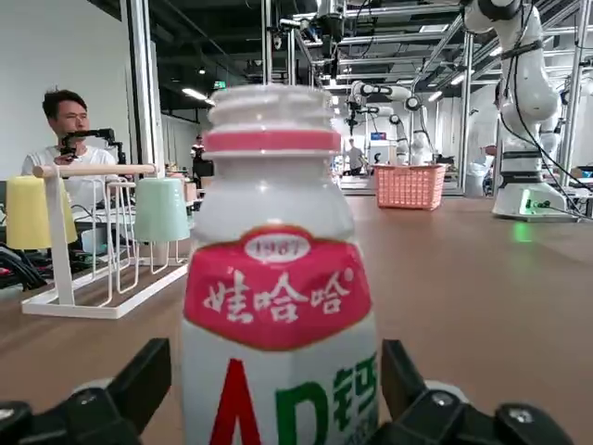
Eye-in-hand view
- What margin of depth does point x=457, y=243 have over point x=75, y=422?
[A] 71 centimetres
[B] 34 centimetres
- A
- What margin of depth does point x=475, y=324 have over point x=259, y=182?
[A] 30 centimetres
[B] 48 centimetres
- A
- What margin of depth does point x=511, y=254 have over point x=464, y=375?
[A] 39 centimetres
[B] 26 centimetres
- A
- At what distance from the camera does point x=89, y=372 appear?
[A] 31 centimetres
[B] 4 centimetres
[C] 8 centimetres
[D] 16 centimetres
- A
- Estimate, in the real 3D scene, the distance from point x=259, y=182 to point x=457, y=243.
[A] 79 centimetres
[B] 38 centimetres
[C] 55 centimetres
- A
